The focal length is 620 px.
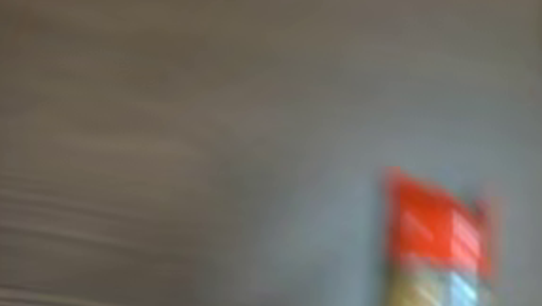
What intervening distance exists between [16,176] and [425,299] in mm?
308

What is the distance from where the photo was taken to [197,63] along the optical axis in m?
0.510

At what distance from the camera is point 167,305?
0.464 metres

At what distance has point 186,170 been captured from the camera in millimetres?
488

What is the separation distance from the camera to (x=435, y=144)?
0.491m

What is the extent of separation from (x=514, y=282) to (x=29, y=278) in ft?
1.169

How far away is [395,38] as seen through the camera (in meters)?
0.515

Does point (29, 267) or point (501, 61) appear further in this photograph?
point (501, 61)

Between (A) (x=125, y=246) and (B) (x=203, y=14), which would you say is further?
(B) (x=203, y=14)

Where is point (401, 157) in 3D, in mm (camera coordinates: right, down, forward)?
(106, 4, 488)

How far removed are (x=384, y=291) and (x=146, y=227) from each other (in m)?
0.182

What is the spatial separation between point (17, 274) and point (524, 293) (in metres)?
0.371

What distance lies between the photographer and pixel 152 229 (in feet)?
1.567

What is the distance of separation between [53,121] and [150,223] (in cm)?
10.6

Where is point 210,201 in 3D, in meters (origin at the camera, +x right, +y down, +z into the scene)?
(-0.042, 0.036, 0.482)

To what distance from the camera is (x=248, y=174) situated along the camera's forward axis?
19.16 inches

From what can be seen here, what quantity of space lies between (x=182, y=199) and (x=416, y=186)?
18.0cm

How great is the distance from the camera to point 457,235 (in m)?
0.429

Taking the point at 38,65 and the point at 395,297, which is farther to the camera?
the point at 38,65

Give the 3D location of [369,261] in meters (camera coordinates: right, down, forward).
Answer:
(0.076, 0.083, 0.468)

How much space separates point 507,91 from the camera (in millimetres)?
501
